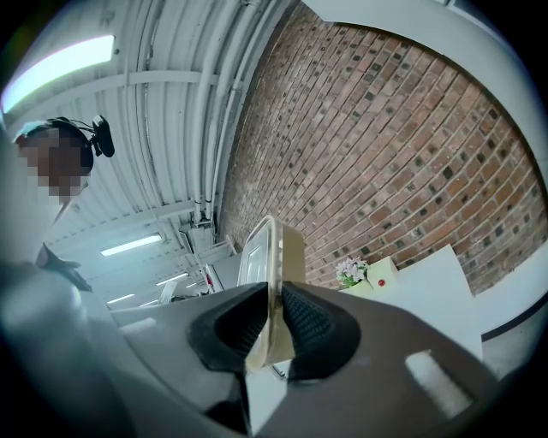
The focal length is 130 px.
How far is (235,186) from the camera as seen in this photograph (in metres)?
1.635

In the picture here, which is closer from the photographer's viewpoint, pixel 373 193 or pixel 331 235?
pixel 373 193

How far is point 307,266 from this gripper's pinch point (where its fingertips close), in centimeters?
97.0

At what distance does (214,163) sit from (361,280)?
180.6 centimetres

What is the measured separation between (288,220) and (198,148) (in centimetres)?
124.3

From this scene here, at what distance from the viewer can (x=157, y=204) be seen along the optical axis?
180.0 cm

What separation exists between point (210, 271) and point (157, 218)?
1.501 m

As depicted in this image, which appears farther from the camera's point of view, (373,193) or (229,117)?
(229,117)

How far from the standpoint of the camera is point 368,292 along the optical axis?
0.485 m

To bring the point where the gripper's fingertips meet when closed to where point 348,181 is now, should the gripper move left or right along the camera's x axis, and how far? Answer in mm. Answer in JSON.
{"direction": "right", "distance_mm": 391}

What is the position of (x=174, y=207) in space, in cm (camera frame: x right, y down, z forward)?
(-179.8, -19.2, 200.3)

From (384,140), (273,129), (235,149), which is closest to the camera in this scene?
(384,140)

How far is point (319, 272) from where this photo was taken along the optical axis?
0.891m

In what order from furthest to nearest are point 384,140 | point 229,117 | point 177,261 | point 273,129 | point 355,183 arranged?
point 177,261 → point 229,117 → point 273,129 → point 355,183 → point 384,140

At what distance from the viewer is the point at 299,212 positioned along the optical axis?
91.4 cm

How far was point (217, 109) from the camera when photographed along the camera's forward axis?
96.7cm

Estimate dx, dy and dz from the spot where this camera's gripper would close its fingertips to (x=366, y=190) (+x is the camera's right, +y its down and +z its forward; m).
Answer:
(0.454, -0.186, 0.430)

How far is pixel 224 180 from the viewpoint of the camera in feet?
6.170

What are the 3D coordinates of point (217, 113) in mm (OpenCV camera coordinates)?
(-548, -1015, 991)

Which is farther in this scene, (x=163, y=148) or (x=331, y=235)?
(x=163, y=148)

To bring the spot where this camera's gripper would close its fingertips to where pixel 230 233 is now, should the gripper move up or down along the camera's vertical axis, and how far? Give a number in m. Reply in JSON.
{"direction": "down", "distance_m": 0.234}

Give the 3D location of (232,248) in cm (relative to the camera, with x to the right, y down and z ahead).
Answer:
(-70.6, 52.2, 212.7)

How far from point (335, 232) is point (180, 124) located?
1962mm

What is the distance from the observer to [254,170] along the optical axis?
1202 millimetres

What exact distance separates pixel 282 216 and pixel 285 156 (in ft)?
1.519

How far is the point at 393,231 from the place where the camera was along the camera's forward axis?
18.73 inches

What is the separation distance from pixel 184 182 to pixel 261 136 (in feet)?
5.345
